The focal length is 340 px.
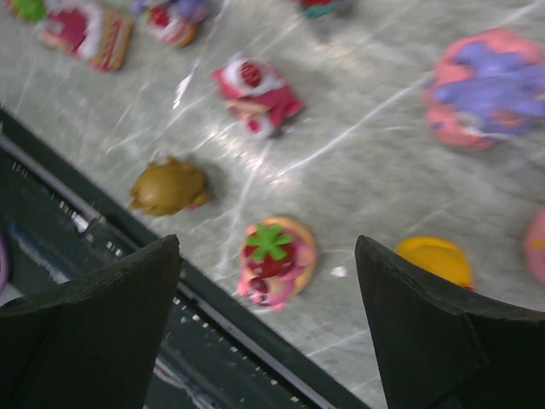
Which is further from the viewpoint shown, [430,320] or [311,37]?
[311,37]

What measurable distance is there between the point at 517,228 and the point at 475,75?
3.82 inches

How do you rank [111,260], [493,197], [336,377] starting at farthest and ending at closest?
1. [111,260]
2. [336,377]
3. [493,197]

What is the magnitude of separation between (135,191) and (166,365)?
0.175 m

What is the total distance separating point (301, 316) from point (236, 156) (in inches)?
5.13

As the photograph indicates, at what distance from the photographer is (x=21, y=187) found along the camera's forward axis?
0.318m

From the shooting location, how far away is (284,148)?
0.235 metres

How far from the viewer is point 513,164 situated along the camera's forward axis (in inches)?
7.69

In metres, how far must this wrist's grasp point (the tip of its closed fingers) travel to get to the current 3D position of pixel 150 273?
0.053

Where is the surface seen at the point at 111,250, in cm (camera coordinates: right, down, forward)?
(-15.1, 4.3, 30.0)

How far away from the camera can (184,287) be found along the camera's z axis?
290 mm

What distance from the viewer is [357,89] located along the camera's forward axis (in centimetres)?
21.4

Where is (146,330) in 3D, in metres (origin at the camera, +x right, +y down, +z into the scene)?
(-0.044, 0.042, 0.110)

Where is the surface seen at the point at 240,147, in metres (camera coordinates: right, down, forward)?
(-0.028, -0.040, 0.245)

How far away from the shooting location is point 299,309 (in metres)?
0.253

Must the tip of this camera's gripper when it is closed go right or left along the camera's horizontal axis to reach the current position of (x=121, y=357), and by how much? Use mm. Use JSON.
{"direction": "left", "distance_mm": 39}

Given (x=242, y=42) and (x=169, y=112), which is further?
(x=169, y=112)

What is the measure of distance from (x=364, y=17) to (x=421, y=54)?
0.140 feet

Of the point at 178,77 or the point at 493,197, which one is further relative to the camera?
the point at 178,77

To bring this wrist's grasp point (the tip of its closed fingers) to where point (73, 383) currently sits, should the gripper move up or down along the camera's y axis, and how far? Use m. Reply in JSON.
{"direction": "down", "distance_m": 0.022}

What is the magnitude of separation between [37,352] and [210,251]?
0.680ft

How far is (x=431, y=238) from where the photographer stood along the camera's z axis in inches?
8.23

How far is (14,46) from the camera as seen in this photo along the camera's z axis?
295 mm

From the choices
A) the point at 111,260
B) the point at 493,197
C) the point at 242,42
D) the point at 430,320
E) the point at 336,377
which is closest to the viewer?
the point at 430,320

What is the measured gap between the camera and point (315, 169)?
231 mm

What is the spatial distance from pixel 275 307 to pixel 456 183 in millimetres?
141

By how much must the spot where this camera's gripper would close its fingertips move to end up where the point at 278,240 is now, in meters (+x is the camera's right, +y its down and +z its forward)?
(0.005, 0.004, 0.047)
